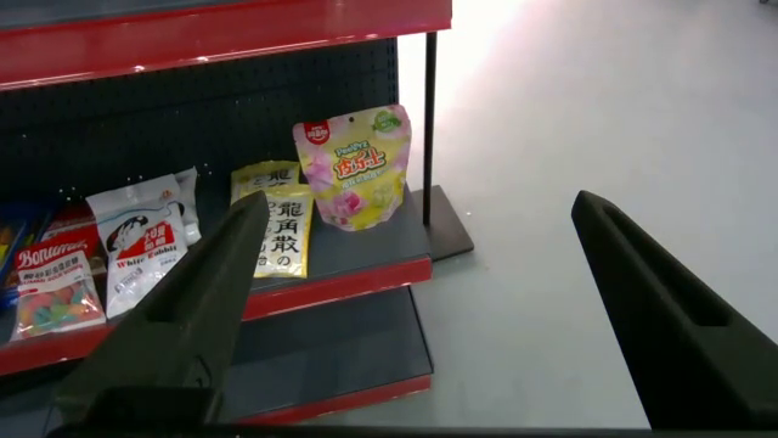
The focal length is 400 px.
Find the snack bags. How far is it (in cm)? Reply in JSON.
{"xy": [353, 164], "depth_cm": 61.4}
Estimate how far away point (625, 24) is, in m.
2.09
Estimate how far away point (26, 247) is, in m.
0.66
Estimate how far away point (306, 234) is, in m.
0.68
